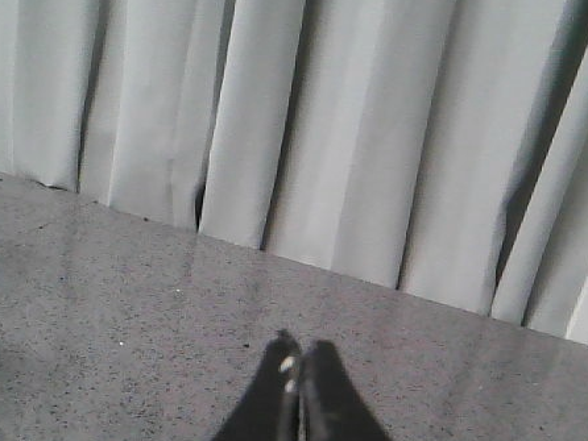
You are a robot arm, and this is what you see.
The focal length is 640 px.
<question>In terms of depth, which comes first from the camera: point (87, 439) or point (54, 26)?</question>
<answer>point (87, 439)</answer>
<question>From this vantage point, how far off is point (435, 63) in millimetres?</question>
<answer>664</answer>
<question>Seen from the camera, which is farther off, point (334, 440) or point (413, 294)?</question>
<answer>point (413, 294)</answer>
